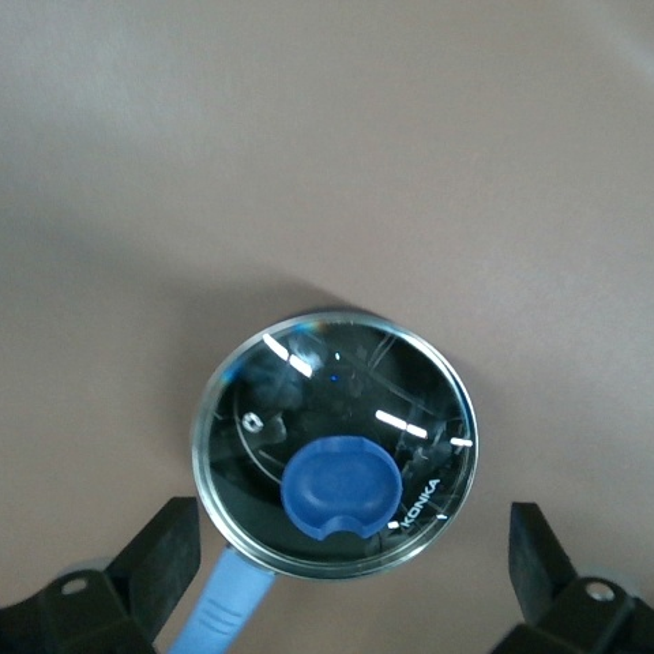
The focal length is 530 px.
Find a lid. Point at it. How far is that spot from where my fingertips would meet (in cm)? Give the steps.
Where the fingertips would meet: pixel (355, 532), depth ≈ 16.4 cm
Lid: pixel (337, 448), depth ≈ 26.2 cm
Forward = object depth − fingertip depth = 26.2 − 16.4 = 9.8 cm
Right of the fingertips ≈ -1.5 cm
Down from the fingertips ≈ -0.5 cm
Straight-line distance = √(forward² + right² + down²) = √(9.8² + (-1.5)² + (-0.5)²) = 9.9 cm
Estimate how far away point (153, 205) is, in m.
0.360
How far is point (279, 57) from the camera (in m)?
0.353
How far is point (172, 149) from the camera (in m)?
0.355
